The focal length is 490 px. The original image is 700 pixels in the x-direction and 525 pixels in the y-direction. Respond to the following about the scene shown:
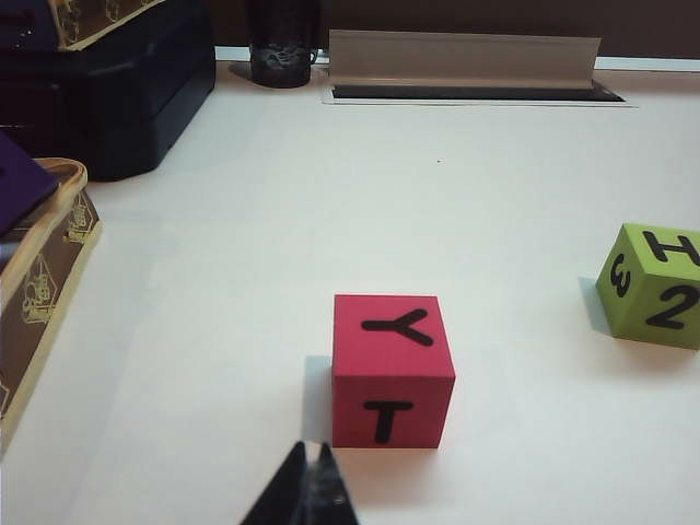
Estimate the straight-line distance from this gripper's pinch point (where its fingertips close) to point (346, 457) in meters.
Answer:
0.140

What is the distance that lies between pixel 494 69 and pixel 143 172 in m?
0.488

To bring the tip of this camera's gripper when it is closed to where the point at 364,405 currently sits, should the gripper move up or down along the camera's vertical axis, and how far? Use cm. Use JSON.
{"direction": "down", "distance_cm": 2.2}

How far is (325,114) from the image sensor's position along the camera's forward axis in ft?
1.826

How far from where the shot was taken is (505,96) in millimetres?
633

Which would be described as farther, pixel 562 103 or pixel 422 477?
pixel 562 103

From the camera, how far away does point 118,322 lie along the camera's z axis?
11.26 inches

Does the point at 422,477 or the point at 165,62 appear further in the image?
the point at 165,62

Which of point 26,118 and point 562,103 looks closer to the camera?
point 26,118

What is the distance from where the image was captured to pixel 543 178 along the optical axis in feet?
1.498

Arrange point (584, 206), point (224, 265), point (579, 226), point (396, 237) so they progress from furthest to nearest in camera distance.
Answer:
point (584, 206), point (579, 226), point (396, 237), point (224, 265)

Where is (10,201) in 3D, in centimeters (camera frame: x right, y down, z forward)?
(-18.8, -3.4, 26.9)

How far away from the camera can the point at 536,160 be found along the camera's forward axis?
0.487m

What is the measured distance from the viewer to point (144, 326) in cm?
28.5

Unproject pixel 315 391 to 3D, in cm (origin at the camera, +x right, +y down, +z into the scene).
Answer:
(-2.2, 6.5, 25.5)

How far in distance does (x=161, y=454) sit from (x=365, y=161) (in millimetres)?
319

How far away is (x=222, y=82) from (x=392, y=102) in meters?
0.213

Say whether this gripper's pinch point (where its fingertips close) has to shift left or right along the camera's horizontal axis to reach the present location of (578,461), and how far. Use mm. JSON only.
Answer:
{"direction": "right", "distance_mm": 110}

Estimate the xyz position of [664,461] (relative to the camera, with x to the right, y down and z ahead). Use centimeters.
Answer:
(14.3, 9.2, 23.3)

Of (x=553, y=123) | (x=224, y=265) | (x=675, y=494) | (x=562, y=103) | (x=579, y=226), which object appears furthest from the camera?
(x=562, y=103)

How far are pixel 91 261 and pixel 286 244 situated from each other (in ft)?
0.417

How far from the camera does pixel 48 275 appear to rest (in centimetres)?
27.9

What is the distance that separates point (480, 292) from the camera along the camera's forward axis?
324 mm

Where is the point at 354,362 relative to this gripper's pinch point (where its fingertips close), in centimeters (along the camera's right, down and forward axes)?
(0.7, 0.3, 10.9)

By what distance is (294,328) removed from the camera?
0.949 feet

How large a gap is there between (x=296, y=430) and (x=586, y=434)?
0.140 meters
